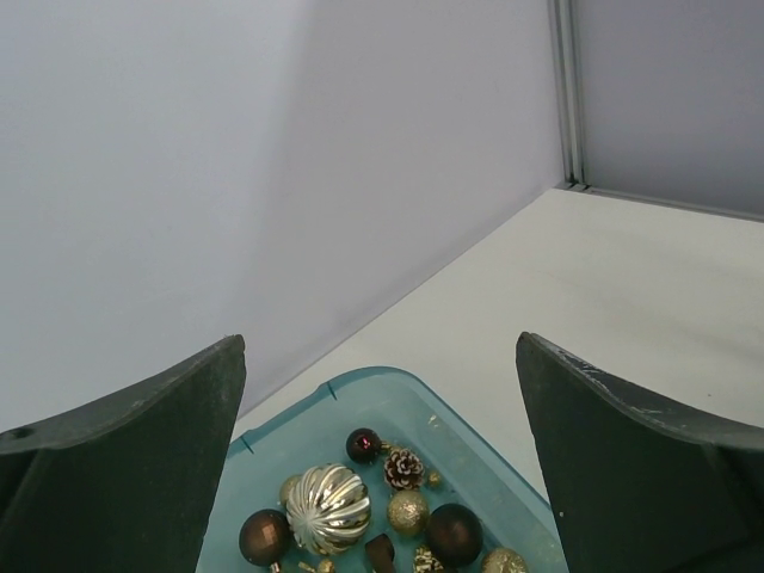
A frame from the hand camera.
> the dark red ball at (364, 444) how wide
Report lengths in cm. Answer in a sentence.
I'd put it at 3.6 centimeters.
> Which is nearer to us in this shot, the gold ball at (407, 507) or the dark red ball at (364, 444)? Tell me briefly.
The gold ball, by the look of it.
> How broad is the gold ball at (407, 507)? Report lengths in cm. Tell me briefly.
About 3.7 centimeters, judging by the image.
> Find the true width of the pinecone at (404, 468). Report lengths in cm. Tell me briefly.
3.8 centimeters, roughly.
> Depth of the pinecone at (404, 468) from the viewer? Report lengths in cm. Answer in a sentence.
It's about 44.0 centimeters away.
